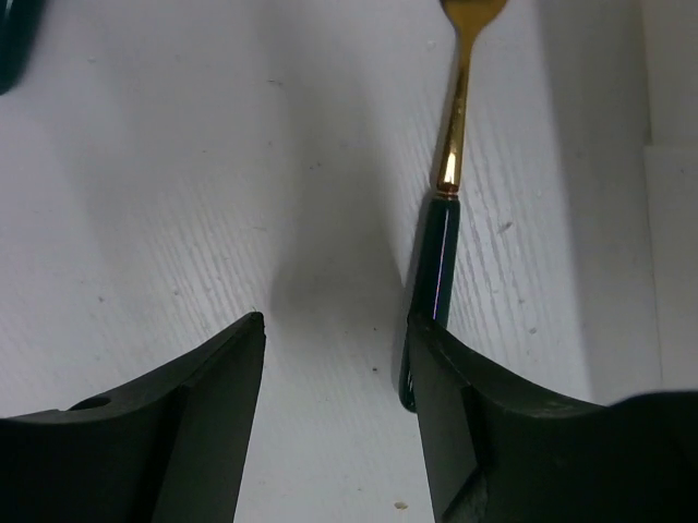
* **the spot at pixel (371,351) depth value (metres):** 0.166
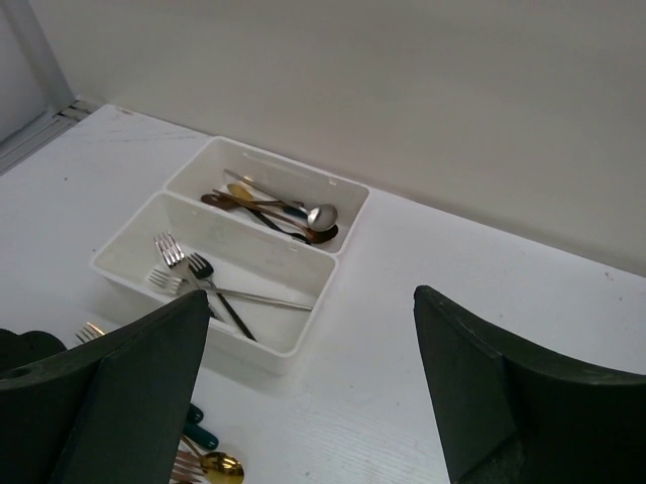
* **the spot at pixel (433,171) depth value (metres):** 0.646
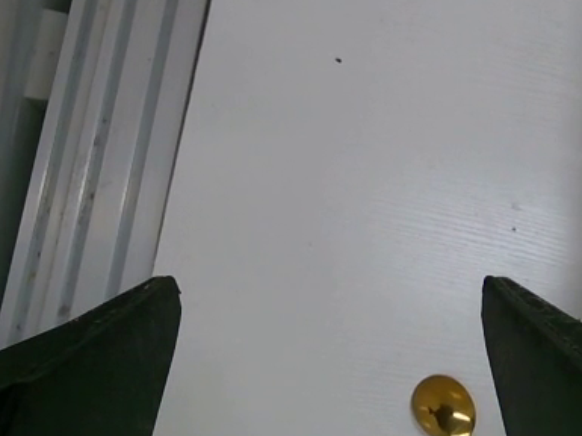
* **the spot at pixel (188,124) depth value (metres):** 0.431
